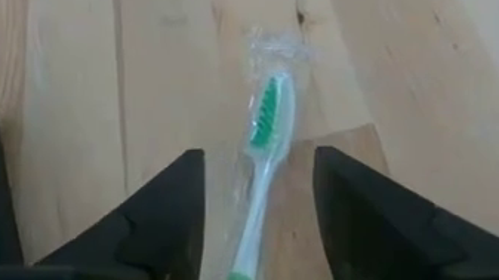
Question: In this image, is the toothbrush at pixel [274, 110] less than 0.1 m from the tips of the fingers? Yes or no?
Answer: Yes

